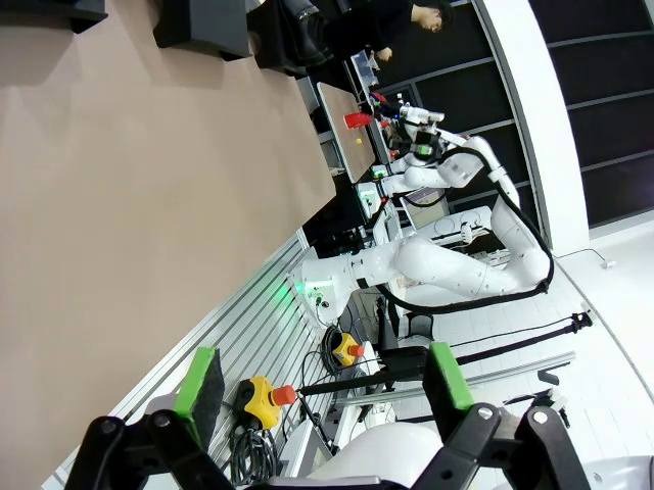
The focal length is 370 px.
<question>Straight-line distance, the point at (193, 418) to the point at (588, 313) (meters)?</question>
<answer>0.75 metres</answer>
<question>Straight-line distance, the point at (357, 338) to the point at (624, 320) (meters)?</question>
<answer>2.56 metres</answer>
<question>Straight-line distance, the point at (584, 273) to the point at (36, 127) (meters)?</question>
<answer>4.11 metres</answer>
